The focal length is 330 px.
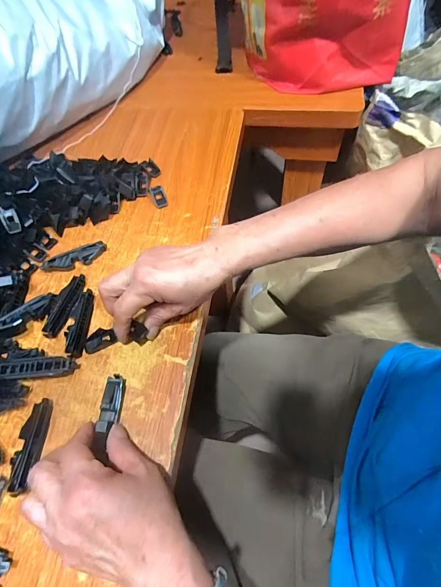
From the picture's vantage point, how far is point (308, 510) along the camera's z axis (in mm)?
355

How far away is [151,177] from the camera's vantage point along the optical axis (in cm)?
48.9

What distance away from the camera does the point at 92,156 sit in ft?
1.80

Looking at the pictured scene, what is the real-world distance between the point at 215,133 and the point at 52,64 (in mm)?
246

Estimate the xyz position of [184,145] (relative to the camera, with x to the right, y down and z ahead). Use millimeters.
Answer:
(-57, -238, 531)

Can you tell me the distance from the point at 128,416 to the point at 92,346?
0.290ft

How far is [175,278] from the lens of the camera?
0.31m

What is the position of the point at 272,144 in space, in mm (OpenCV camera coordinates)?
(100, -286, 636)

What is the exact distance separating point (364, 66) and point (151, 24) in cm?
40.0

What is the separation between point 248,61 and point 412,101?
15.51 inches

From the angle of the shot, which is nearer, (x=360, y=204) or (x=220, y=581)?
(x=220, y=581)

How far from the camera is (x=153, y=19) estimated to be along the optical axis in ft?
2.09

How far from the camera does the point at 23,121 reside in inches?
18.66

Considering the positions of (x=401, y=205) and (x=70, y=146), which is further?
(x=70, y=146)

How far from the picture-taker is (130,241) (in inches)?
17.31

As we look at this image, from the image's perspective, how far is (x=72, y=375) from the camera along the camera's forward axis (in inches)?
13.86

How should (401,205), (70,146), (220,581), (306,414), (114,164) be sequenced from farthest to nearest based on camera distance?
1. (70,146)
2. (114,164)
3. (306,414)
4. (401,205)
5. (220,581)

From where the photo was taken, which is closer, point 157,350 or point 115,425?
point 115,425

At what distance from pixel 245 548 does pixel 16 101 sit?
24.29 inches

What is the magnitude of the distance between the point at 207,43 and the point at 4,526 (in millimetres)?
873

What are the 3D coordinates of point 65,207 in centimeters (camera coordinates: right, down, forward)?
(-21.6, -12.0, 46.2)

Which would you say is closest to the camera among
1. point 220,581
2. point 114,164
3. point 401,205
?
point 220,581

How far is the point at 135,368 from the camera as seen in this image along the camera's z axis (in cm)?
35.1
